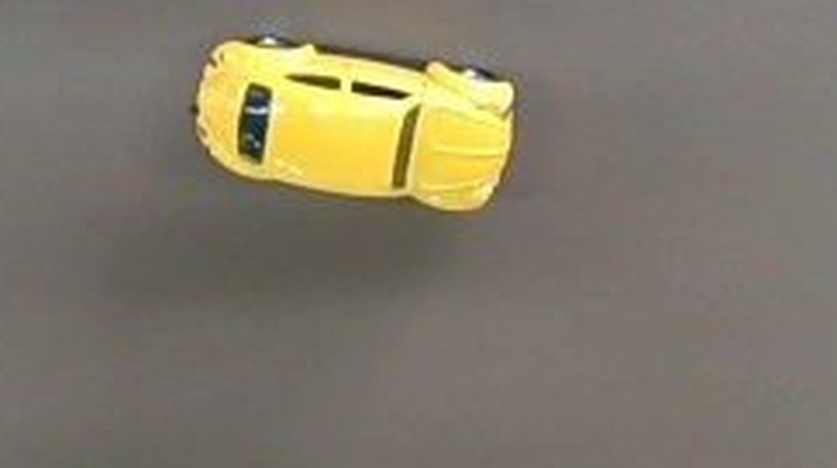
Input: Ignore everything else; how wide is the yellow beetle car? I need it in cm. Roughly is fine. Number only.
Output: 5
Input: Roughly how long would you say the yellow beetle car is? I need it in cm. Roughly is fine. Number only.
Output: 10
